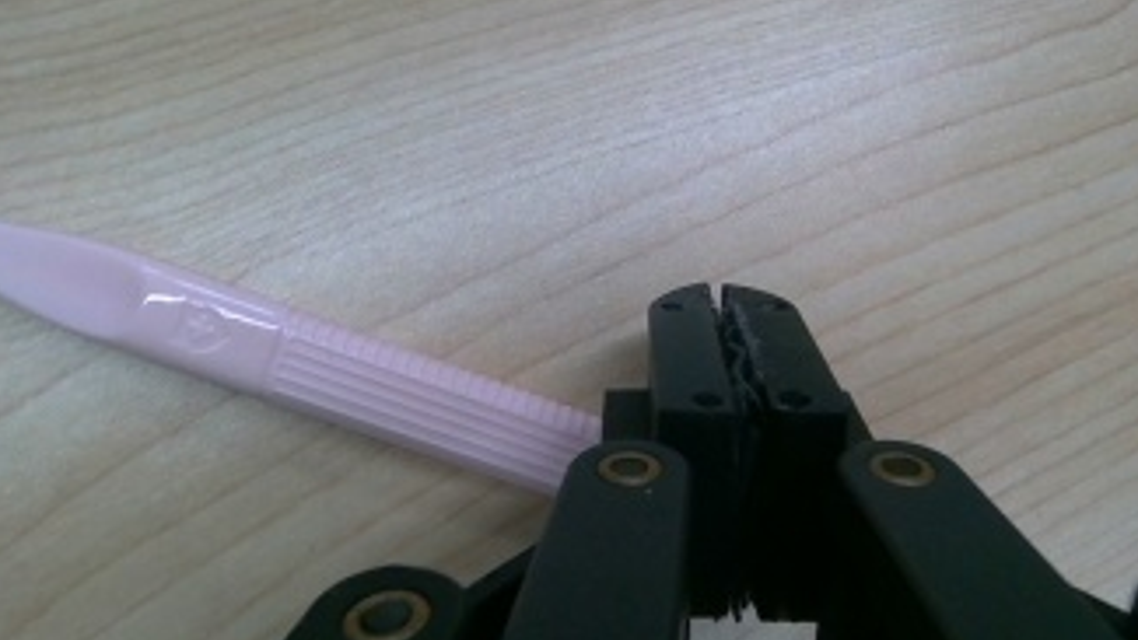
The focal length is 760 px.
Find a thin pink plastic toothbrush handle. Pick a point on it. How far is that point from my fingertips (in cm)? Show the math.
Where the fingertips would meet: at (709, 383), depth ≈ 11.2 cm
Thin pink plastic toothbrush handle: at (253, 354), depth ≈ 10.2 cm
Ahead = object depth - fingertip depth = 10.2 - 11.2 = -1.0 cm
Right of the fingertips ≈ -6.3 cm
Down from the fingertips ≈ -0.4 cm
Distance = √(ahead² + right² + down²) = √((-1.0)² + (-6.3)² + (-0.4)²) = 6.4 cm
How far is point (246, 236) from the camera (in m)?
0.103
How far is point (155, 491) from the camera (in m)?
0.099
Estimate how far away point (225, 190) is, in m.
0.103
